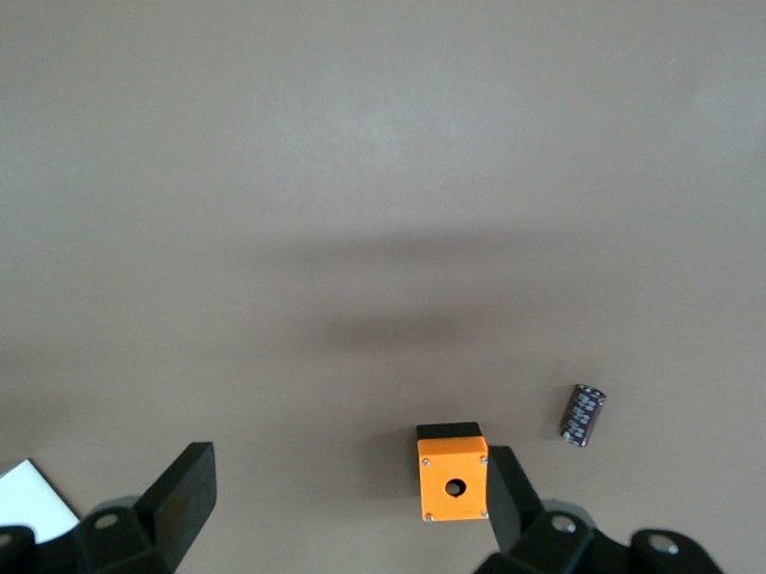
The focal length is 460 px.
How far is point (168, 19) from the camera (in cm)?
43.7
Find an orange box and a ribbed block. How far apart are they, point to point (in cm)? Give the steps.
Orange box: at (453, 480), depth ≈ 49.0 cm
Ribbed block: at (583, 415), depth ≈ 50.4 cm
Difference in the image plane ≈ 15.8 cm
Depth difference = 50.4 - 49.0 = 1.4 cm
Distance = sqrt(difference in the image plane^2 + depth difference^2) = sqrt(15.8^2 + 1.4^2) = 15.9 cm
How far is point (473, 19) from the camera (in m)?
0.435
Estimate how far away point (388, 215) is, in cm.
47.6
